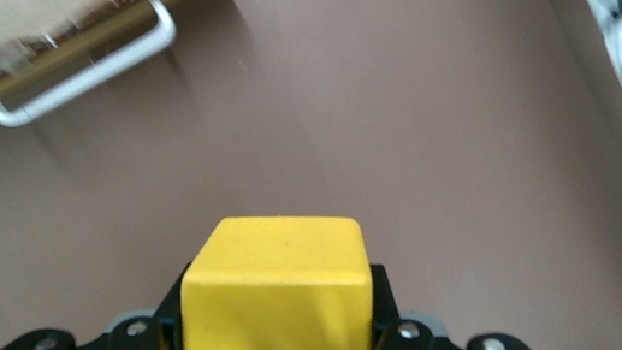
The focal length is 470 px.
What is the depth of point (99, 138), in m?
0.534
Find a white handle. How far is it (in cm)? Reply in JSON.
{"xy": [152, 42], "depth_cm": 39.0}
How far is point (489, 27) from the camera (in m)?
0.569
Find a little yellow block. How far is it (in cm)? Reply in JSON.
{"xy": [277, 292], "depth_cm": 12.4}
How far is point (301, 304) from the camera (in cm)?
12.5
